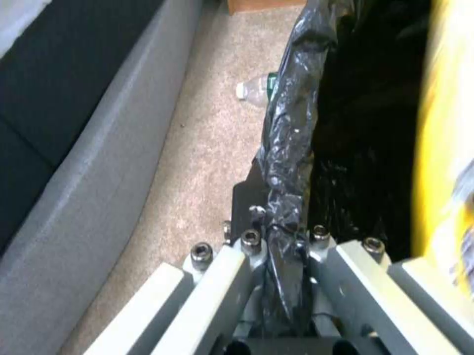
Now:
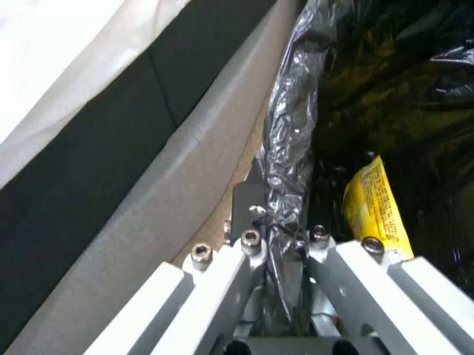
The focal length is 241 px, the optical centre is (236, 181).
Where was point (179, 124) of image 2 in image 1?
[59, 163]
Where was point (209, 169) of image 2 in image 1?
[109, 198]
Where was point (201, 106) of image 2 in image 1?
[83, 136]
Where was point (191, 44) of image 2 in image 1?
[51, 74]
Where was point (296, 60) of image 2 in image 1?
moved
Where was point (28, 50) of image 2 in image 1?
out of view
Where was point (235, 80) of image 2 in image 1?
[123, 96]
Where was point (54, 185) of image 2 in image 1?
out of view
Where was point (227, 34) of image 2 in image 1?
[103, 50]
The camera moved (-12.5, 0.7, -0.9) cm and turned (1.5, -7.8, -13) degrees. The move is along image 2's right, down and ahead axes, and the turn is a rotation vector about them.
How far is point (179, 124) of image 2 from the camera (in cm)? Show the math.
In image 1: (59, 163)
Lens distortion: small, but non-square pixels can throw off triangulation
Depth by eye ≈ 44.1 cm
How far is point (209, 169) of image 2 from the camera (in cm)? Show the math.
In image 1: (109, 198)
Lens distortion: small
With the camera's turn undone = (109, 198) rotated by (-1.5, 7.8, 13) degrees = (147, 179)
Disparity in x = 147 - 209 = -62 px
Pixels from centre = 147 - 236 = -89 px
Depth = (focal length × move right - pixels from centre × move ahead) / disparity = (241 × (-12.5) - (-89) × (-0.9)) / (-62) = (-3012.5 - 80.1) / (-62) = -3092.6 / (-62) = 49.9 cm
